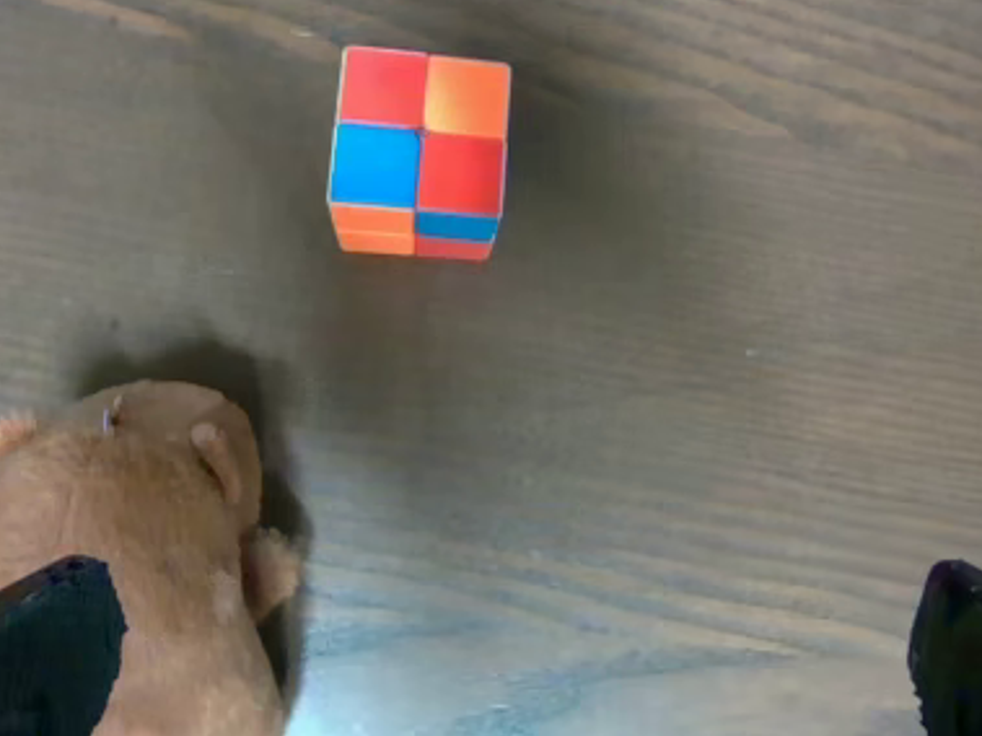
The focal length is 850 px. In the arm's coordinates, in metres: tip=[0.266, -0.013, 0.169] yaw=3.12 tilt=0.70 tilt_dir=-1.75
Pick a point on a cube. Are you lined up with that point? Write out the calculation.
Cube: pixel (421, 146)
Where the gripper would land if lowered vertically: (426, 541)
Offset right in the picture ≈ -0.006 m
Offset up in the picture ≈ 0.111 m
Picture right, in the arm's axes = (cos(yaw), sin(yaw)) = (cos(3.12), sin(3.12)) = (-1.000, 0.022)
Picture up, in the arm's axes = (-sin(yaw), cos(yaw)) = (-0.022, -1.000)
Move = offset right * picture right + offset up * picture up = -0.006 * (-1.000, 0.022) + 0.111 * (-0.022, -1.000) = (0.004, -0.111) m
Goal = tip + move = (0.266, -0.013) + (0.004, -0.111) = (0.270, -0.124) m
Length of the move = sqrt(0.004^2 + (-0.111)^2) = 0.111 m
Lined up (within 0.02 m)? 0.111 >= 0.02, so no
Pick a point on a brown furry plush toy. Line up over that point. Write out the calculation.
Brown furry plush toy: pixel (120, 483)
Where the gripper would land if lowered vertically: (426, 541)
Offset right in the picture ≈ -0.073 m
Offset up in the picture ≈ 0.015 m
Picture right, in the arm's axes = (cos(yaw), sin(yaw)) = (cos(3.12), sin(3.12)) = (-1.000, 0.022)
Picture up, in the arm's axes = (-sin(yaw), cos(yaw)) = (-0.022, -1.000)
Move = offset right * picture right + offset up * picture up = -0.073 * (-1.000, 0.022) + 0.015 * (-0.022, -1.000) = (0.073, -0.017) m
Goal = tip + move = (0.266, -0.013) + (0.073, -0.017) = (0.339, -0.030) m
Length of the move = sqrt(0.073^2 + (-0.017)^2) = 0.075 m
Lined up already (within 0.02 m)? 0.075 >= 0.02, so no
